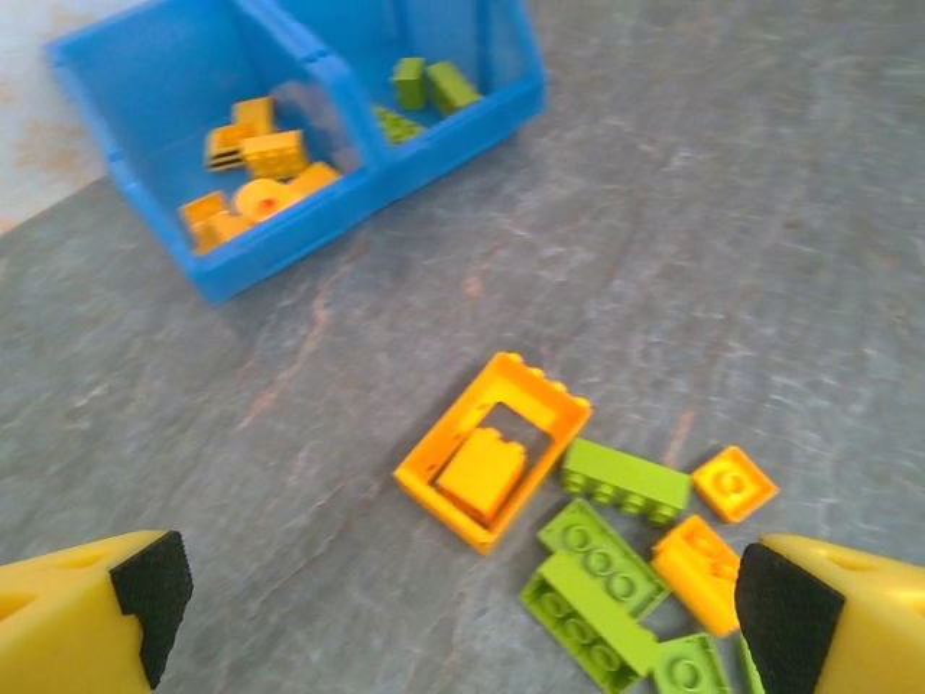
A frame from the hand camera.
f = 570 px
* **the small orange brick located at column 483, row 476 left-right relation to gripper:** Right.
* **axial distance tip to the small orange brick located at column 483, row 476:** 0.177 metres.
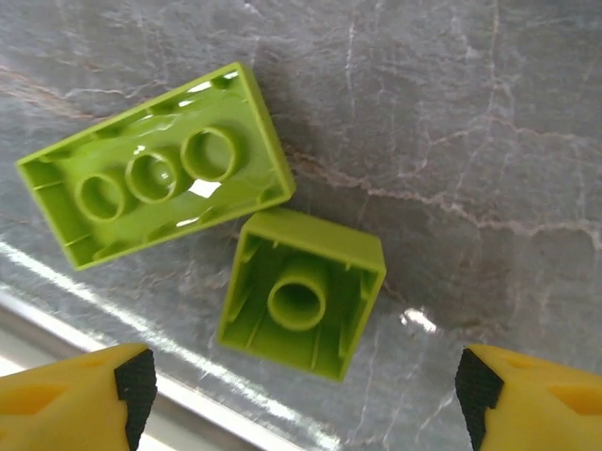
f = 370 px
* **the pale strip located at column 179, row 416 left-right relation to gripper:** Left.
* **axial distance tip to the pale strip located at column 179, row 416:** 0.018 metres.
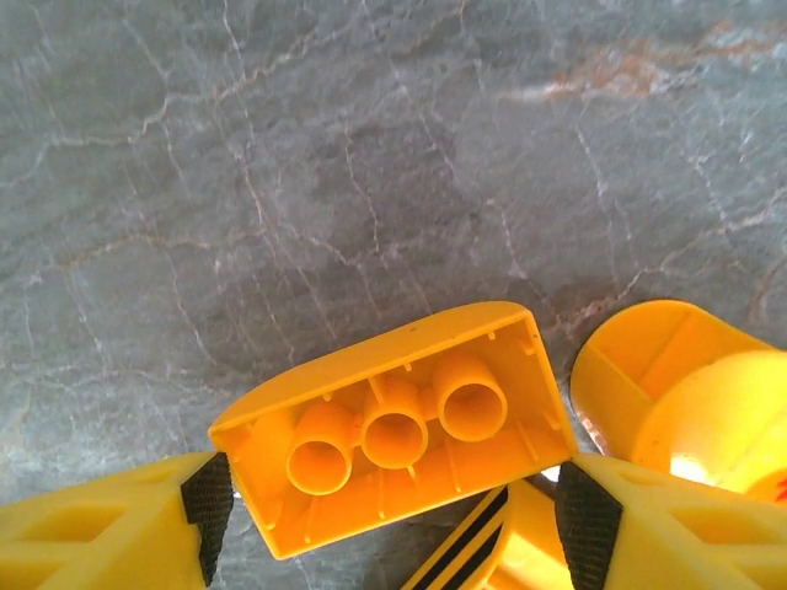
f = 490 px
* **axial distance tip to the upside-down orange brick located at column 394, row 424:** 0.008 metres.
